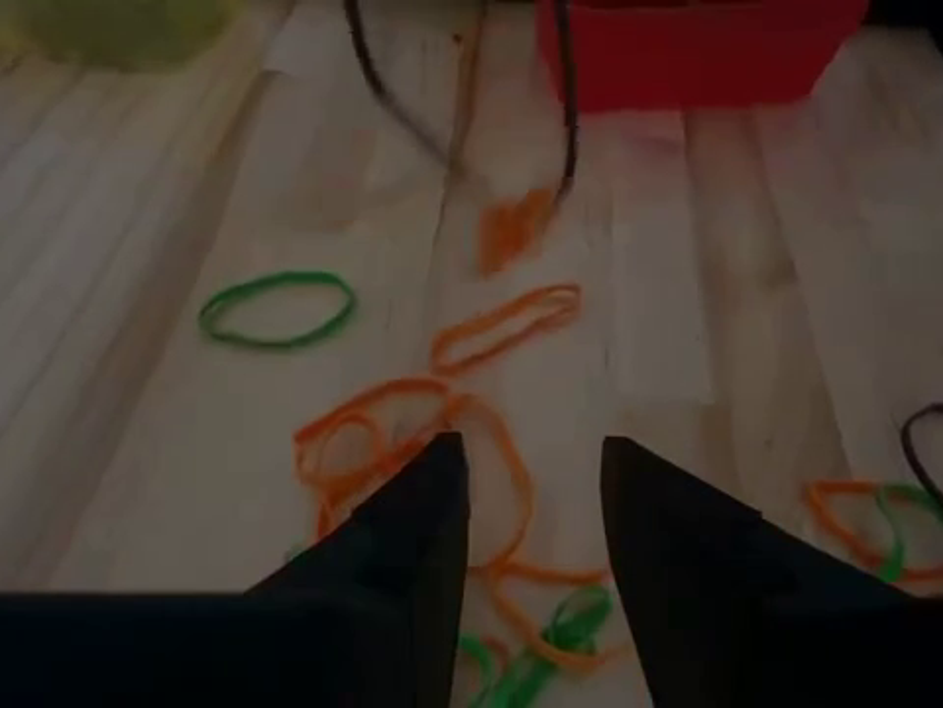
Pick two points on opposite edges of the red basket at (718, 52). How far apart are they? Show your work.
True size ≈ 15.8 cm
Opposite edges: (576, 56), (832, 56)
Size in pixels = 832 − 576 = 256 px
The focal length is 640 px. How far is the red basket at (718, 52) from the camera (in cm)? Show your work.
Distance from the camera = focal length × true size / size in pixels = 640 × 15.8 / 256 = 39.5 cm
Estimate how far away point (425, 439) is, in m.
0.260
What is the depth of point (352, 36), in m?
0.449
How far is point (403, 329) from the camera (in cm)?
29.5
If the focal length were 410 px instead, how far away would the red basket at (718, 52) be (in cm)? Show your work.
Distance from the camera = focal length × true size / size in pixels = 410 × 15.8 / 256 = 25.3 cm
